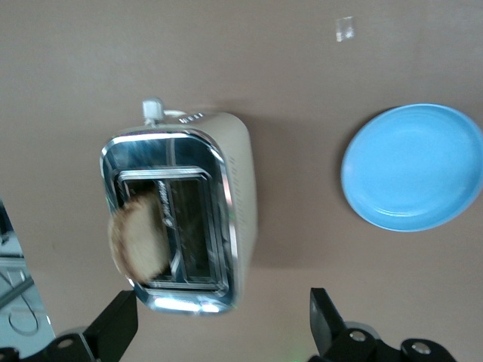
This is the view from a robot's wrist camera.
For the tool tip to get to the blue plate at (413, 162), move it 267 millimetres to the right, 71 millimetres up and 284 millimetres forward.
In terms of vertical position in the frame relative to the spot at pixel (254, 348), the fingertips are further up.
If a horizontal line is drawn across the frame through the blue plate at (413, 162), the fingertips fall below it.
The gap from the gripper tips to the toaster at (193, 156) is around 175 millimetres.
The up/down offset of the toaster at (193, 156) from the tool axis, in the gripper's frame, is 78 millimetres up.
